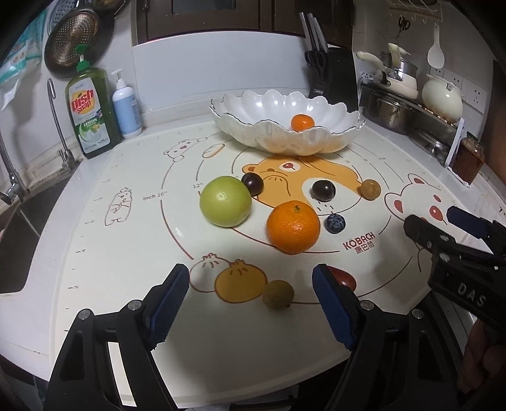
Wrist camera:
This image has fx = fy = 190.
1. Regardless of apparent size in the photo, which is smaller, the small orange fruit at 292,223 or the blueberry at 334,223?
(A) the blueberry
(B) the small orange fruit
(A)
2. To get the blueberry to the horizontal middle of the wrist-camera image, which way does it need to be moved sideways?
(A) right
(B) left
(B)
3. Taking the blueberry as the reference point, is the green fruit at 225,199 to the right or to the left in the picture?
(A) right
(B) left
(B)
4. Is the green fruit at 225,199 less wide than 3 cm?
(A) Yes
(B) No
(B)
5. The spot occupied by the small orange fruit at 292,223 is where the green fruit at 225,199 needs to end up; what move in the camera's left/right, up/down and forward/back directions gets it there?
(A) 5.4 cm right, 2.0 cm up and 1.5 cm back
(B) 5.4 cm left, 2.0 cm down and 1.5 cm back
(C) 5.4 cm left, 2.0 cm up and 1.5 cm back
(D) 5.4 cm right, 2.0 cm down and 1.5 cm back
(D)
